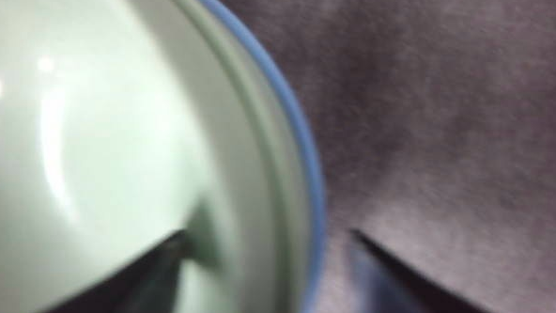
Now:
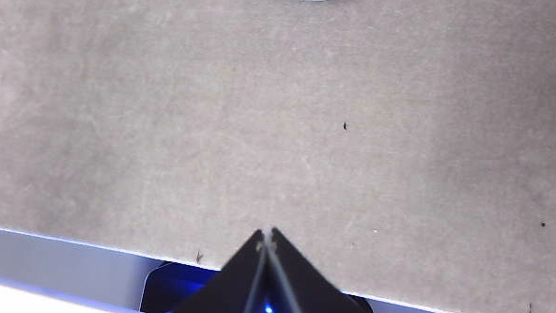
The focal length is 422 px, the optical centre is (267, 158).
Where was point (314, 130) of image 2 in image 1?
out of view
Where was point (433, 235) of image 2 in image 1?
out of view
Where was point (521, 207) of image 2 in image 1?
out of view
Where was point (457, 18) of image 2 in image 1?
out of view
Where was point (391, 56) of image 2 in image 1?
out of view
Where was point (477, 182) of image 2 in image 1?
out of view
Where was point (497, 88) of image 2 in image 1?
out of view
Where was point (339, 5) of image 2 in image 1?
out of view
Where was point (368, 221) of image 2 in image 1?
out of view
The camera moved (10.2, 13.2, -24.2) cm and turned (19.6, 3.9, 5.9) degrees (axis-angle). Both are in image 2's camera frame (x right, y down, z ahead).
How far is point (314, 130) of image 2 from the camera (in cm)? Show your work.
Match in image 1: out of view, so can't triangulate
Depth ≈ 35.1 cm
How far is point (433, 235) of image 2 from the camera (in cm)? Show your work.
Match in image 1: out of view, so can't triangulate
Depth ≈ 31.8 cm
